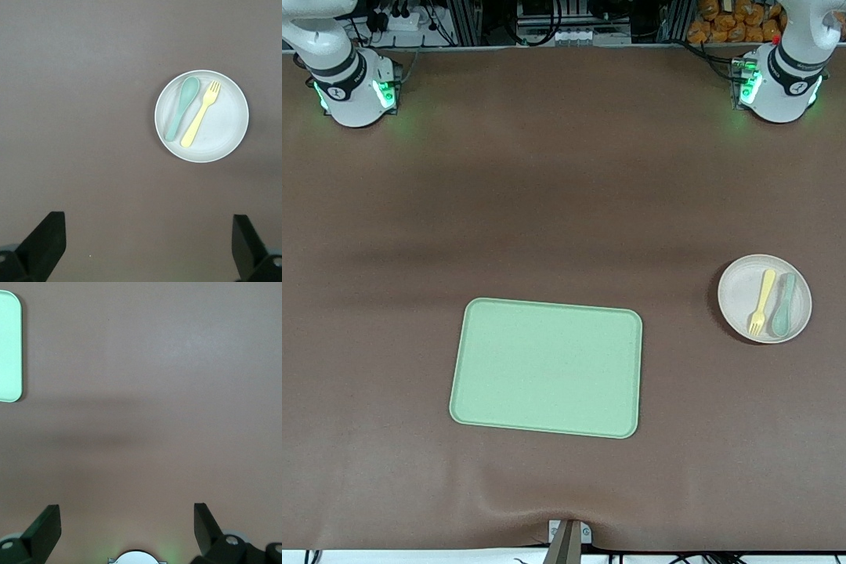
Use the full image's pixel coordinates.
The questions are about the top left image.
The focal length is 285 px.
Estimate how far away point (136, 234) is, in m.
0.669
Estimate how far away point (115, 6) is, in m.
0.599
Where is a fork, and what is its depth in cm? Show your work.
Pixel: (200, 113)
Endpoints: (184, 147), (217, 81)
Size in the image = sqrt((217 - 184)^2 + (147 - 81)^2) = 74 px
True size ≈ 16.0 cm
Depth = focal length * true size / size in the image = 285 * 16.0 / 74 = 61.6 cm
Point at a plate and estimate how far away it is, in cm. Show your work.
Pixel: (223, 136)
Endpoints: (154, 116), (248, 116)
Size in the image = 248 - 154 = 94 px
True size ≈ 20.4 cm
Depth = focal length * true size / size in the image = 285 * 20.4 / 94 = 61.9 cm
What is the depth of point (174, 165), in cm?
64.5
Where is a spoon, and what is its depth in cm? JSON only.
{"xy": [179, 108], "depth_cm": 61.6}
